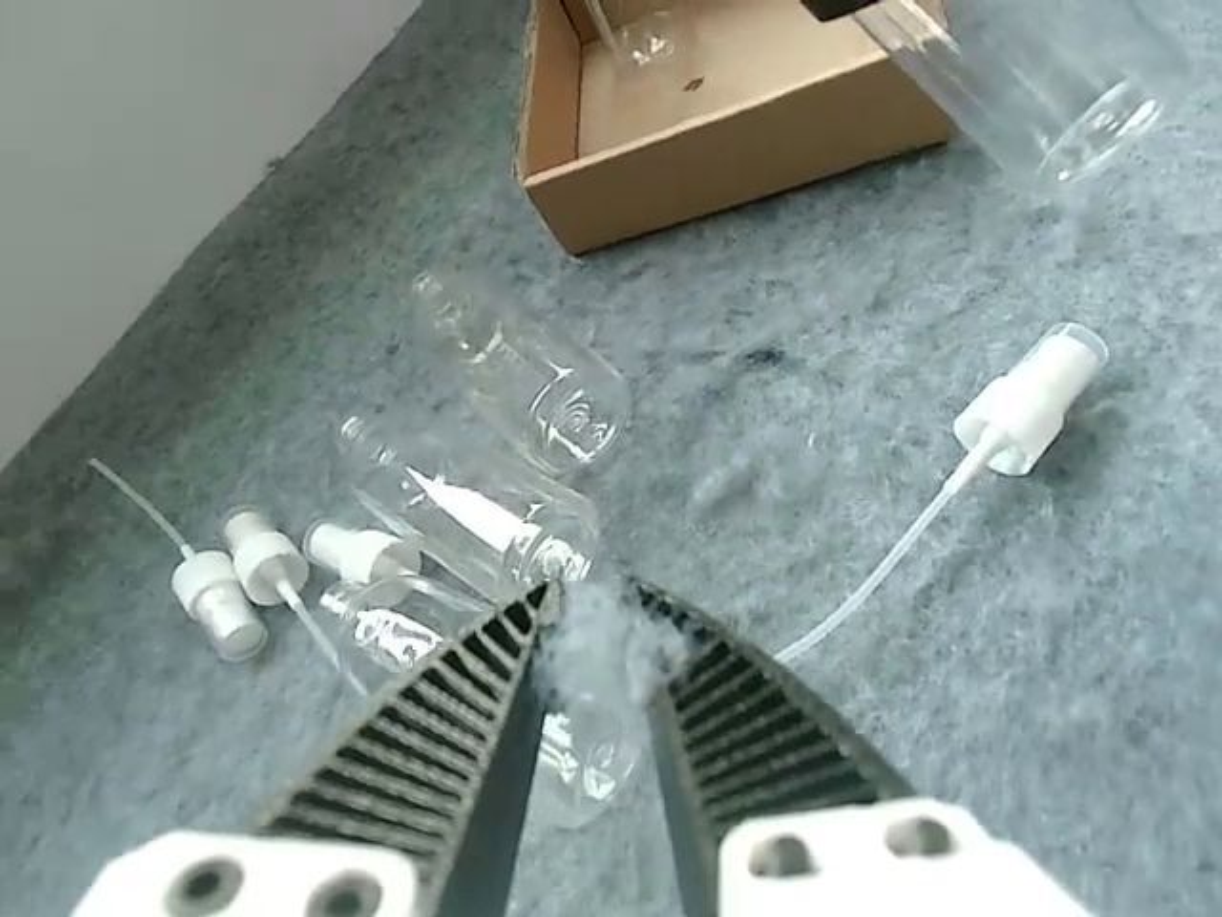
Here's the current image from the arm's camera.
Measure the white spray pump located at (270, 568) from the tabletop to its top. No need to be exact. 2 cm
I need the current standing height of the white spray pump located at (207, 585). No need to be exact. 2 cm
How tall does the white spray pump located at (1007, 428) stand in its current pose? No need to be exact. 2 cm
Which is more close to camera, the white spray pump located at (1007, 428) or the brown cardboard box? the white spray pump
